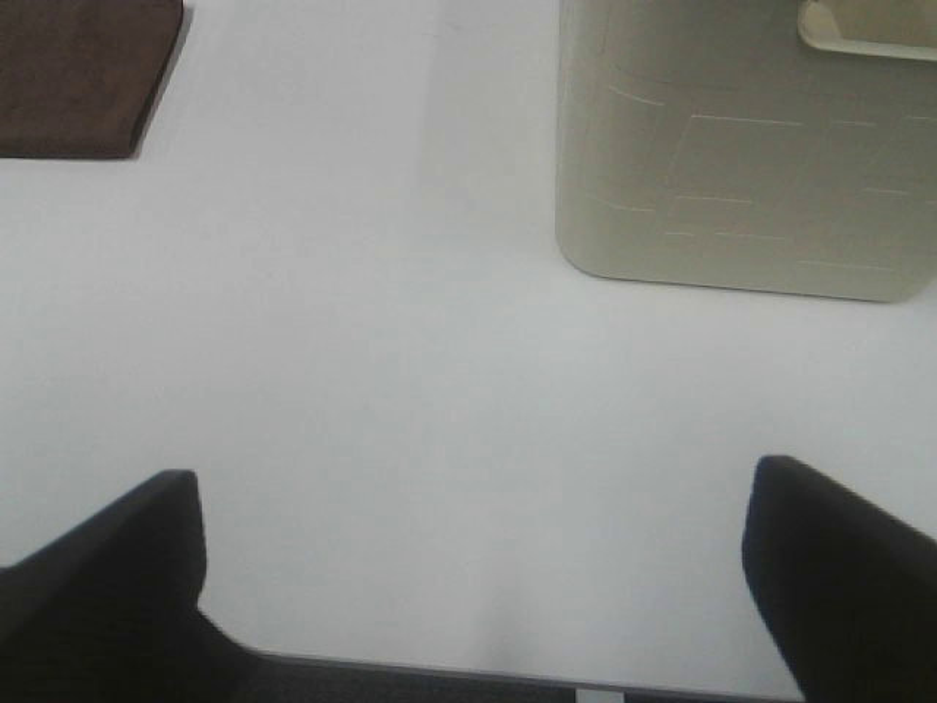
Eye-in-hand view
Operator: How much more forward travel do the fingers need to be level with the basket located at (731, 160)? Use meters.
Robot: 0.229 m
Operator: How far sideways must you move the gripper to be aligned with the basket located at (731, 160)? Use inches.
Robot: Right 4.8 in
